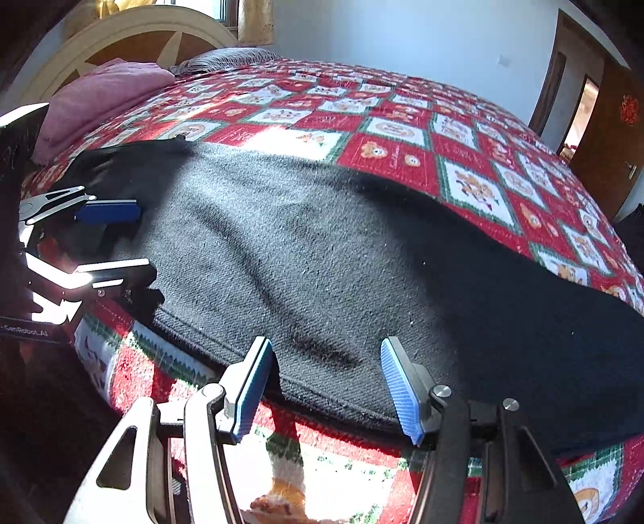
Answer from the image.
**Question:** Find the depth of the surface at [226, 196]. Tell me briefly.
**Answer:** 16.0 cm, roughly.

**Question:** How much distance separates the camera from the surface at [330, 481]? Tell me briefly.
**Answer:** Roughly 8.4 cm.

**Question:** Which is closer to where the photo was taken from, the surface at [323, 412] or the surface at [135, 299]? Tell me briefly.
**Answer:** The surface at [323, 412] is closer.

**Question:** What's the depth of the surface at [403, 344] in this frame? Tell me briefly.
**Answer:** Approximately 11.1 cm.

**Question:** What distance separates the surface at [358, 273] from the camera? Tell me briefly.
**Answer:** It's 12.9 cm away.

